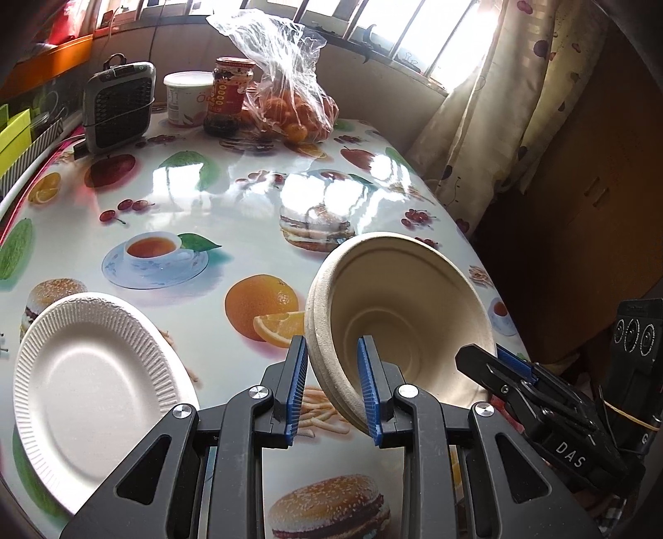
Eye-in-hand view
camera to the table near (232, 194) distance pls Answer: Approx. 277 mm
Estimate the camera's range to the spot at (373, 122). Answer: Approx. 657 mm
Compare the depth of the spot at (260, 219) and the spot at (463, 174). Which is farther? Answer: The spot at (463, 174)
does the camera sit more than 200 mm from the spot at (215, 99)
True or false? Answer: True
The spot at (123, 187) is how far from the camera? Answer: Approx. 221 mm
